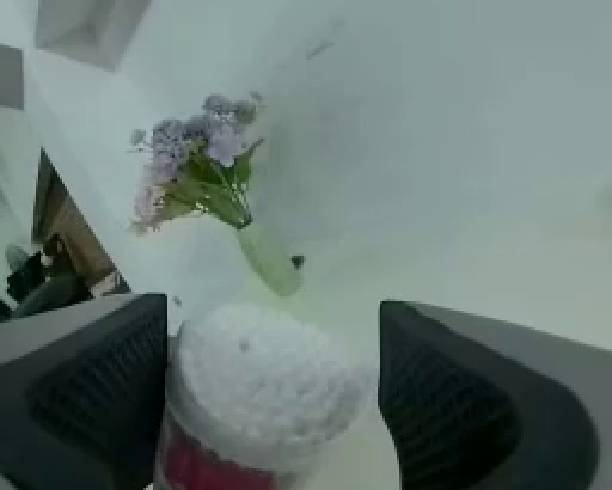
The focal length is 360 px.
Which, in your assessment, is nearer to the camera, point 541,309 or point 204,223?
point 541,309

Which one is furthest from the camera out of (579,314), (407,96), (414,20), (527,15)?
(407,96)

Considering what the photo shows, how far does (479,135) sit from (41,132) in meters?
1.179

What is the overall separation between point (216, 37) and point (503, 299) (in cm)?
56.8

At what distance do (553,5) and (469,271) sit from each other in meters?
0.284

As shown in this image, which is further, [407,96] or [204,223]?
[204,223]

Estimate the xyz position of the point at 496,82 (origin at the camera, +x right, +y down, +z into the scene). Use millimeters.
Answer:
(215, -167, 350)

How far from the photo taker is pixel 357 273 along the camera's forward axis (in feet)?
1.737

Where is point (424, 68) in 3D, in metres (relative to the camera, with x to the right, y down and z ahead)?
(0.146, -0.202, 0.386)

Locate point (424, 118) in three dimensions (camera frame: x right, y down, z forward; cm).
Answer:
(15.3, -15.3, 43.0)

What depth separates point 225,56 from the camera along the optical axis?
551 millimetres

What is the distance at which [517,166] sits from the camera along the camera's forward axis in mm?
400

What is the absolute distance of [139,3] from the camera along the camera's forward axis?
589 millimetres

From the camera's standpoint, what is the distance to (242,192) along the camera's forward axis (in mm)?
522

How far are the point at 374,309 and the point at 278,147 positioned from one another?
1.083ft

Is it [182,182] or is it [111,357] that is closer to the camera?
[111,357]

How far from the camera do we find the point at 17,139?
5.231 feet

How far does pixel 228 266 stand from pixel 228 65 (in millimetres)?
572

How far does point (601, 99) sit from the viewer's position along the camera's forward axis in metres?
0.298

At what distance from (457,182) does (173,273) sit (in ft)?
2.353

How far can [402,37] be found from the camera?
0.374 metres

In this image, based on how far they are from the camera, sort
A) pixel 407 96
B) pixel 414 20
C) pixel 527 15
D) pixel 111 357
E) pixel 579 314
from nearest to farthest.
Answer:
1. pixel 111 357
2. pixel 579 314
3. pixel 527 15
4. pixel 414 20
5. pixel 407 96

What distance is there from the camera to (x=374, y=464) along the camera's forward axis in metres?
0.283
